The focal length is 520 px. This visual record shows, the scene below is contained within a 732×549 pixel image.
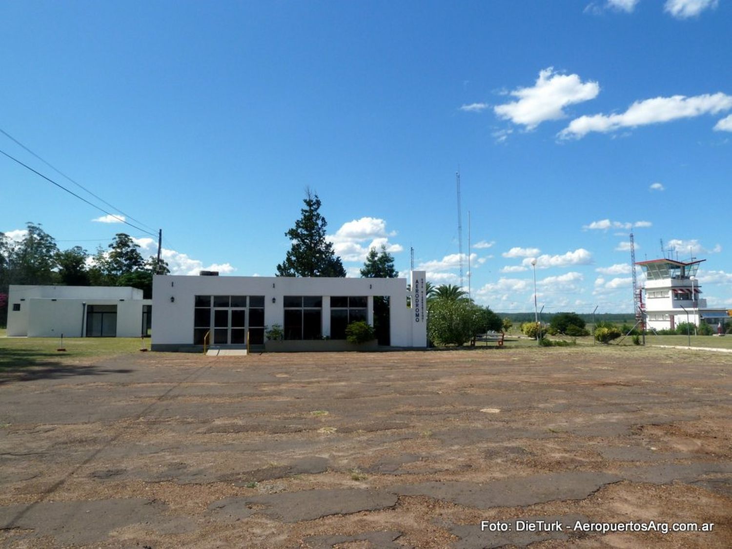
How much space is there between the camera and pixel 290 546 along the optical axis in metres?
4.52

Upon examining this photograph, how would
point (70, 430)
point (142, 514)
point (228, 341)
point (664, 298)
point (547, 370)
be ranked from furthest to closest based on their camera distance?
point (664, 298) → point (228, 341) → point (547, 370) → point (70, 430) → point (142, 514)

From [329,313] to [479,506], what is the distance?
25.7 m

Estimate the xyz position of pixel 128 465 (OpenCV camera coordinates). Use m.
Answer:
(-3.16, 2.54, 6.86)

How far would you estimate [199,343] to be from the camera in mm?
29828

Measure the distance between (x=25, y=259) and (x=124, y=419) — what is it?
8438cm

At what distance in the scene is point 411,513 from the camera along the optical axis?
5273mm

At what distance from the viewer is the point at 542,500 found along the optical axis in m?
5.64

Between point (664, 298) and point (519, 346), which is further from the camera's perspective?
point (664, 298)

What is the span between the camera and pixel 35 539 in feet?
15.1

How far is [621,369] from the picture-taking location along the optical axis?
63.4 feet

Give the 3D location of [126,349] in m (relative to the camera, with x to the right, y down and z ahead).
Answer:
(-13.19, 4.15, 28.45)

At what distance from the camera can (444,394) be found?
42.6 ft

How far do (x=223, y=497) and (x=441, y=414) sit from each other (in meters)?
5.55

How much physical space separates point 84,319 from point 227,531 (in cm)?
4666

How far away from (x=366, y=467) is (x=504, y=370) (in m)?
12.9

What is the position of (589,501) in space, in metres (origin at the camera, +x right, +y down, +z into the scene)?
(2.44, 2.48, 5.64)

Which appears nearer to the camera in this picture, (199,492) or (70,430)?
(199,492)

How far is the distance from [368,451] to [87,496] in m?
3.65

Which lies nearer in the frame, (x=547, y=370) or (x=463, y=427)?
(x=463, y=427)

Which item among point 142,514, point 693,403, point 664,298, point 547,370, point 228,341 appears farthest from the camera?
point 664,298

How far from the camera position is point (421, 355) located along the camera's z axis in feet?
89.1

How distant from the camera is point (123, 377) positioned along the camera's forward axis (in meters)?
16.1
